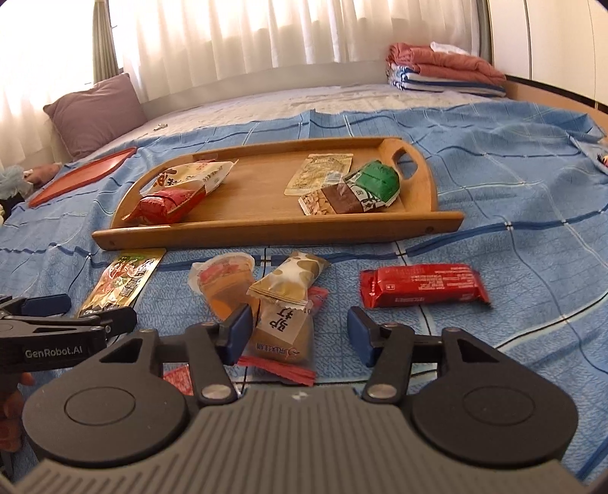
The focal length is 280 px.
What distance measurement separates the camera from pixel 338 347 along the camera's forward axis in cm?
15.2

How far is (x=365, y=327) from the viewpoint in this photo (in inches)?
3.81

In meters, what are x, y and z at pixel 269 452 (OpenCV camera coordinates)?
(-0.005, 0.036, 0.039)

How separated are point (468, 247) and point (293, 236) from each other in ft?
0.46

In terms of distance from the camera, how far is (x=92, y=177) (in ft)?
1.88

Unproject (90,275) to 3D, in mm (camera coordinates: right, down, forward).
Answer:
(-212, 33, 228)

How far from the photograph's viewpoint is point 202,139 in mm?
607

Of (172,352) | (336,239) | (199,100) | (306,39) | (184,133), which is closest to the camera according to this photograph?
(172,352)

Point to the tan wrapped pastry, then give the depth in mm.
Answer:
[289,304], 148 mm

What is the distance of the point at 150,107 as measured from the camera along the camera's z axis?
1478mm

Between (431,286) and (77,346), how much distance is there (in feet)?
0.69

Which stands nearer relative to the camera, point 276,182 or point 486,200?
point 486,200

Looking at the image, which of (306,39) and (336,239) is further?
(306,39)

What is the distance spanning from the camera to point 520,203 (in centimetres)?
21.9

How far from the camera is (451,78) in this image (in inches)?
38.45

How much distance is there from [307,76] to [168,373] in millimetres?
1604

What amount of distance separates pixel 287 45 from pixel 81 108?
1137mm

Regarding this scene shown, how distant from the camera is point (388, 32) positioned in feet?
3.98
